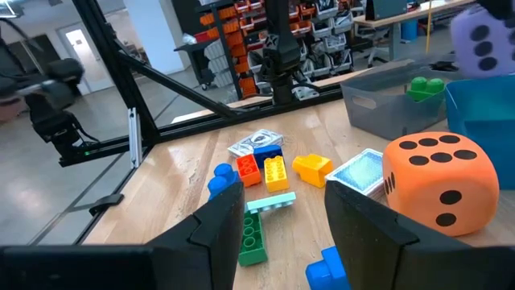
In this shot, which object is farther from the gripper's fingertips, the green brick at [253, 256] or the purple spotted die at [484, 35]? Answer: purple spotted die
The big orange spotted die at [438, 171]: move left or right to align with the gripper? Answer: left
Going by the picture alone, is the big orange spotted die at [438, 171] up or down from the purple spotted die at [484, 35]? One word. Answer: down
